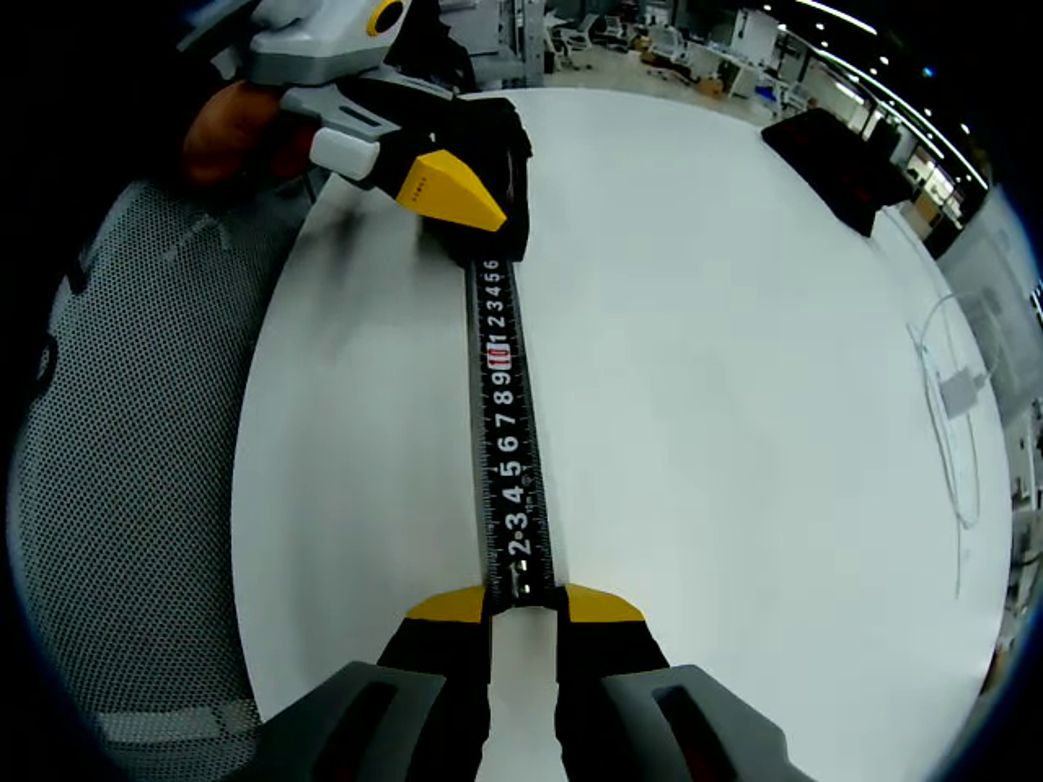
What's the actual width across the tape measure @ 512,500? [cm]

2.2 cm.

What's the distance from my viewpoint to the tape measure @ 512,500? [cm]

11.7 cm.

